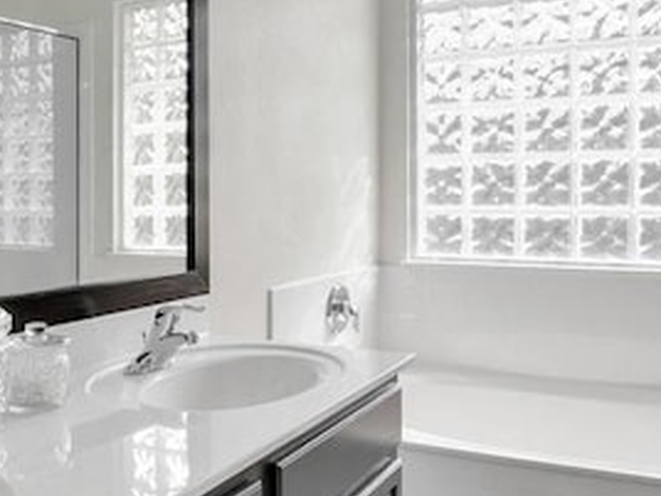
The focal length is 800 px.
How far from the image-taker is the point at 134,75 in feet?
5.67

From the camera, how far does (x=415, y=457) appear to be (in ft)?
7.49

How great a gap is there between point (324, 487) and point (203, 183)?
0.85 m

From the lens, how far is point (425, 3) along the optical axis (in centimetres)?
320

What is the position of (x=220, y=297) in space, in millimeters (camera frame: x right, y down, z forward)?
(-293, 126, 2101)

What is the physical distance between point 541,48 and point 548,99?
198 mm

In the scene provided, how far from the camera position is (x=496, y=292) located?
122 inches

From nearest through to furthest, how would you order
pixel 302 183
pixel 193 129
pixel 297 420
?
pixel 297 420 < pixel 193 129 < pixel 302 183

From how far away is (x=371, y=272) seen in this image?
3188mm

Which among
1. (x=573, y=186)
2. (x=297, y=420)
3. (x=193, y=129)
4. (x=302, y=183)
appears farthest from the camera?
(x=573, y=186)

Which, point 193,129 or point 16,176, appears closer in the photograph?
point 16,176

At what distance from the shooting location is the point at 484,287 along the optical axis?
10.2 feet

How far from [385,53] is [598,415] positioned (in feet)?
5.12

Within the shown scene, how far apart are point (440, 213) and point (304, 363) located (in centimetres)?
160

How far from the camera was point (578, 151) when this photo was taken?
301 centimetres

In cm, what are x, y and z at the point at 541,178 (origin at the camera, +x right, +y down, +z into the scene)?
(78, -27, 308)

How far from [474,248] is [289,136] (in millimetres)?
1051

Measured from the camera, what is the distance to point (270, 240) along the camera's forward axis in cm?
236

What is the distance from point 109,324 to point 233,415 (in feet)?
1.63

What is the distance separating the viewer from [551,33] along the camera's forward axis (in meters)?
3.03

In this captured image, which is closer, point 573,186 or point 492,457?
point 492,457

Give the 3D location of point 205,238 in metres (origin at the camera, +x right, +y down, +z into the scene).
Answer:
(-0.32, -0.03, 2.00)
